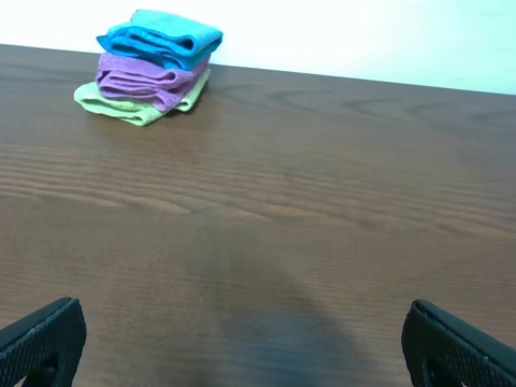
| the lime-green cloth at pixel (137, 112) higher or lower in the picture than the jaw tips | higher |
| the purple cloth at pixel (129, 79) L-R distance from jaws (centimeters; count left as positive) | +13.2 |
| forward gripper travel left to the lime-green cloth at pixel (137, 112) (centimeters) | 35.1 |
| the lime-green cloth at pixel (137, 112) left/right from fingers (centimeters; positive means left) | +12.6 |
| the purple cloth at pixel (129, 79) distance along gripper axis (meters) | 0.357 |
